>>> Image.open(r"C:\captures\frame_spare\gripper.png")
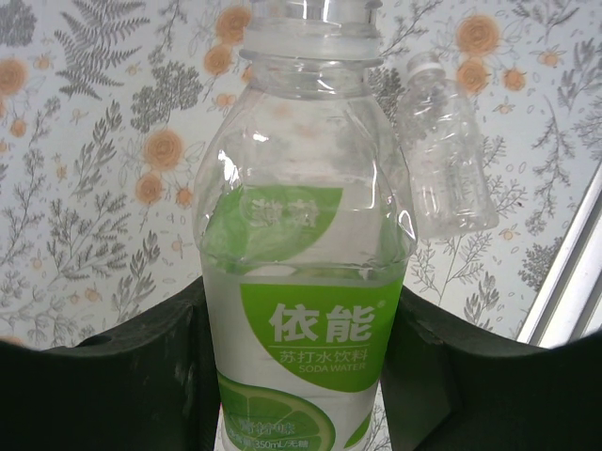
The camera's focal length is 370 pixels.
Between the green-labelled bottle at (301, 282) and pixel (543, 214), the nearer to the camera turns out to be the green-labelled bottle at (301, 282).
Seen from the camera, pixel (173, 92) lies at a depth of 37 centimetres.
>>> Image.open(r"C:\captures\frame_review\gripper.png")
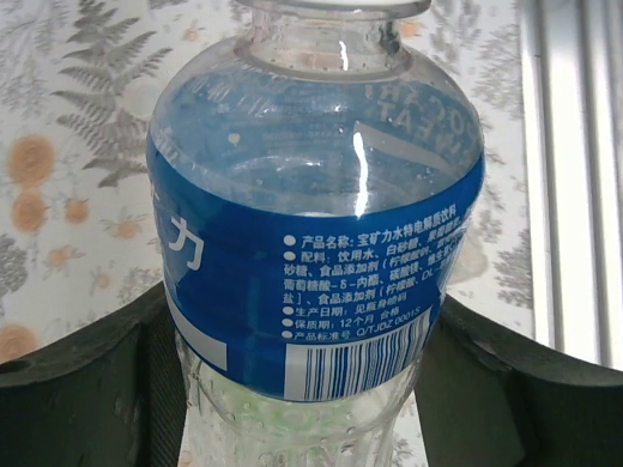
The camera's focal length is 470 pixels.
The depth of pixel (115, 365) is 8 centimetres.
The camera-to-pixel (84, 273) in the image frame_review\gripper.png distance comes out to 35 centimetres.
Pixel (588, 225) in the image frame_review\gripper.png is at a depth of 33 centimetres.
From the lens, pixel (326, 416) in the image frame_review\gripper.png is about 9 centimetres away.
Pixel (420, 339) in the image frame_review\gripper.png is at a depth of 9 centimetres.
